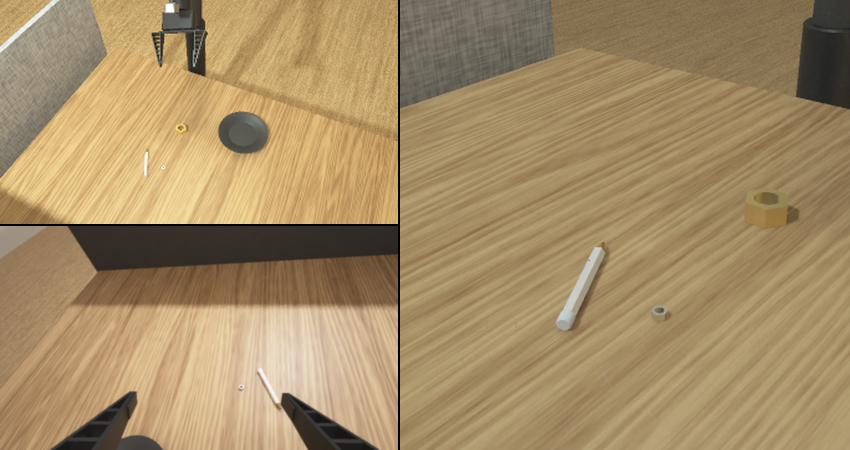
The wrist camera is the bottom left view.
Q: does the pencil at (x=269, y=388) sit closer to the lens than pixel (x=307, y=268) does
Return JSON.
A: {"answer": true}
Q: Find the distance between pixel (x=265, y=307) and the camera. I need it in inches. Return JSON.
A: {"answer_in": 24.2}
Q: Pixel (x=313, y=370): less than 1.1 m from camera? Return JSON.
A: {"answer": true}
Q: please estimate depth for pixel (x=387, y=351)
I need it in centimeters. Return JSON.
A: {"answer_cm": 45.6}
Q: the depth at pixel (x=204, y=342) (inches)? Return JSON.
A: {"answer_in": 22.6}
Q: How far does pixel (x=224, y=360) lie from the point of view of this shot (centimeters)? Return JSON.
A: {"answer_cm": 52.4}
